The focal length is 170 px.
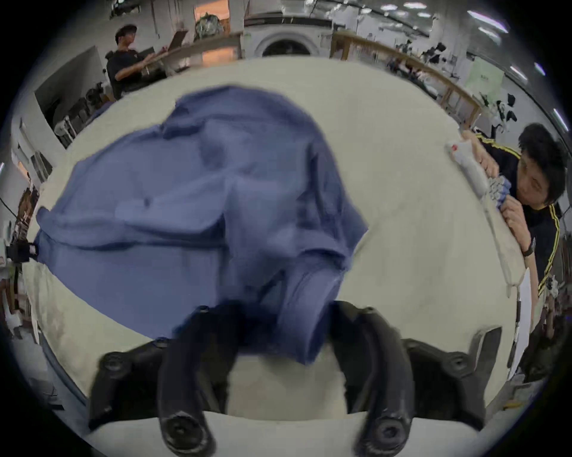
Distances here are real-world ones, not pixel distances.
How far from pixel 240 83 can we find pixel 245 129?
141mm

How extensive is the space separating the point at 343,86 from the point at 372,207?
0.301 metres

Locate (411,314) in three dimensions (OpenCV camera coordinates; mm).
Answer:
(99, 67, 97)

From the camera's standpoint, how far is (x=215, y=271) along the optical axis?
171mm

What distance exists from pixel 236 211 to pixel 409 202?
6.95 inches

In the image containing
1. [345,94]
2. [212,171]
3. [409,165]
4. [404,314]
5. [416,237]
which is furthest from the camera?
[345,94]

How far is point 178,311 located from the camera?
159 millimetres

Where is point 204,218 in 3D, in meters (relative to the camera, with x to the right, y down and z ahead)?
(-0.089, -0.011, 0.172)

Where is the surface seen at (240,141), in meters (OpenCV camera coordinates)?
(-0.064, -0.121, 0.211)

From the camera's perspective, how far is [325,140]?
0.194 m

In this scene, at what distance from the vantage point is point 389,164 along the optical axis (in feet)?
0.521

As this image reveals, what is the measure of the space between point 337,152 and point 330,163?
0.088 ft

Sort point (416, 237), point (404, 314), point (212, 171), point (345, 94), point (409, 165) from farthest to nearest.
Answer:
1. point (345, 94)
2. point (212, 171)
3. point (409, 165)
4. point (416, 237)
5. point (404, 314)

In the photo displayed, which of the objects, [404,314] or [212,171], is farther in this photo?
[212,171]

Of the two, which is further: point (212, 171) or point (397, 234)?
point (212, 171)

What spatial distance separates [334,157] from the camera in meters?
0.179

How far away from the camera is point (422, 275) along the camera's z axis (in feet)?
0.358

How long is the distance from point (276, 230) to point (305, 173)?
0.279 ft

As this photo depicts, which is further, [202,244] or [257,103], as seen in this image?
[257,103]

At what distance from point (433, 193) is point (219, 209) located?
248 mm

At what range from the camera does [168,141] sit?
227 millimetres

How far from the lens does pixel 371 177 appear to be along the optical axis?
14.9cm

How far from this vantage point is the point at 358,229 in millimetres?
143
